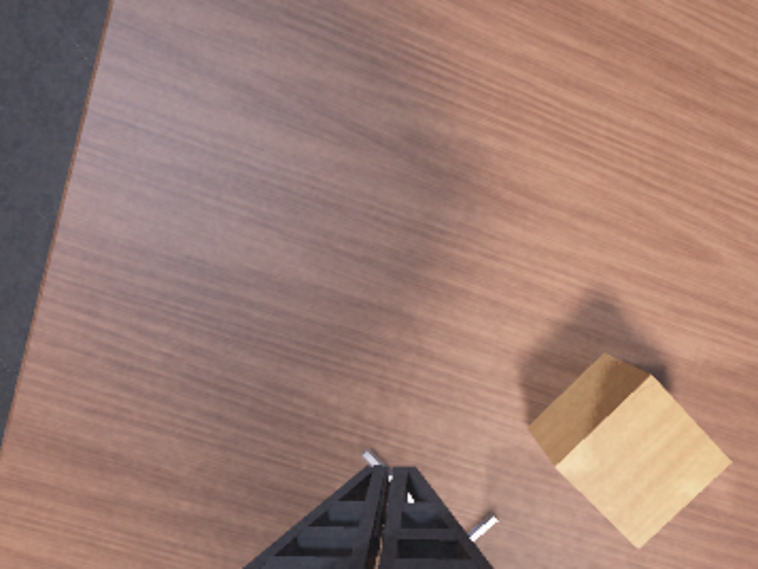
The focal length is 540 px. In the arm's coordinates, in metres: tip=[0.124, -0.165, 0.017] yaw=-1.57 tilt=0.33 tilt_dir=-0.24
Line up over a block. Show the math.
Block: at (627, 446)
Going straight down, the gripper lands at: (397, 400)
Error right in the image ≈ 0.054 m
Error up in the image ≈ -0.004 m
Image right, in the arm's axes = (cos(yaw), sin(yaw)) = (cos(-1.57), sin(-1.57)) = (0.001, -1.000)
Image up, in the arm's axes = (-sin(yaw), cos(yaw)) = (1.000, 0.001)
Move = error right * image right + error up * image up = 0.054 * (0.001, -1.000) + (-0.004) * (1.000, 0.001) = (-0.004, -0.054) m
Goal = tip + move = (0.124, -0.165) + (-0.004, -0.054) = (0.120, -0.219) m
Length of the move = sqrt((-0.004)^2 + (-0.054)^2) = 0.054 m
Lined up already (within 0.02 m)? 0.054 >= 0.02, so no
